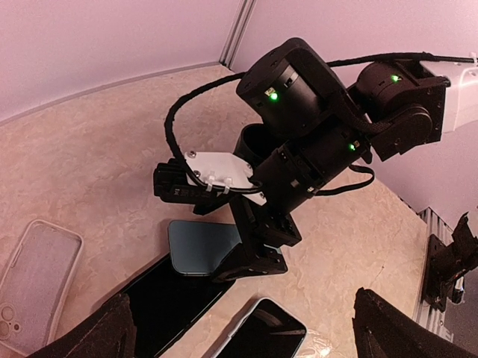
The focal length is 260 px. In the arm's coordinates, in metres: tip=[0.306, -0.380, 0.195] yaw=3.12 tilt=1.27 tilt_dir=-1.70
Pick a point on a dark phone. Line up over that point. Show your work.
Dark phone: at (168, 301)
Spot straight below the gripper: (181, 357)
Offset right in the image ~ -0.020 m
Offset up in the image ~ 0.057 m
Image right, in the arm's axes = (cos(yaw), sin(yaw)) = (cos(3.12), sin(3.12)) = (-1.000, 0.022)
Image up, in the arm's axes = (-sin(yaw), cos(yaw)) = (-0.022, -1.000)
Move = offset right * image right + offset up * image up = -0.020 * (-1.000, 0.022) + 0.057 * (-0.022, -1.000) = (0.019, -0.057) m
New position = tip + move = (0.306, -0.380) + (0.019, -0.057) = (0.325, -0.437) m
Distance to move = sqrt(0.019**2 + (-0.057)**2) = 0.060 m
Already lined up (within 0.02 m)? 0.060 >= 0.02, so no
